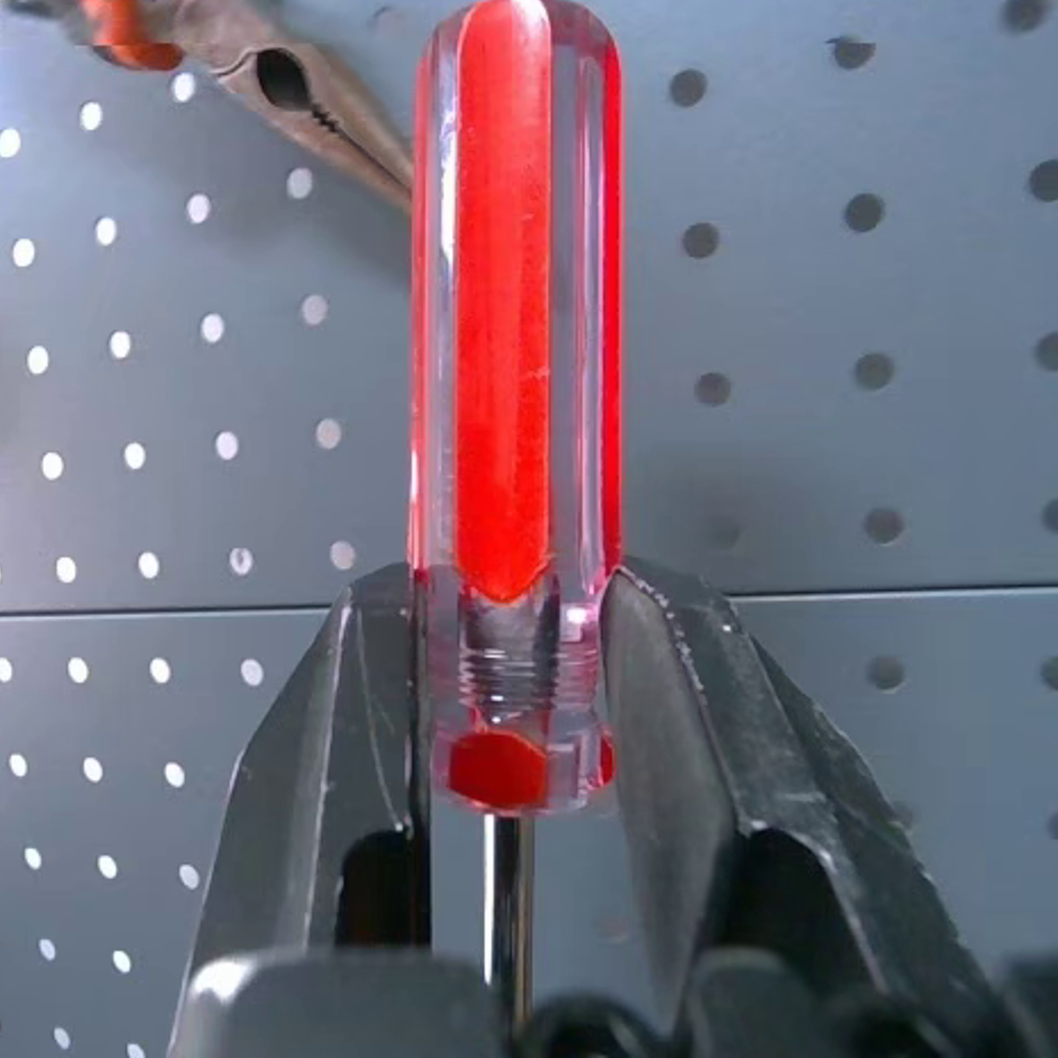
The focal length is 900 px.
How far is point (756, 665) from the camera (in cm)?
7.6
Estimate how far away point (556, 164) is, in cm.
10.2
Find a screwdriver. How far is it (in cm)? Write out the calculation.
Position in the image: (517, 124)
Opposite edges: (410, 507), (619, 509)
Apparent size = sqrt((619 - 410)**2 + (509 - 507)**2) = 209 px
Actual size ~ 2.4 cm
Distance from the camera = focal length * actual size / apparent size = 900 * 2.4 / 209 = 10.3 cm
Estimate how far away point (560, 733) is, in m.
0.10
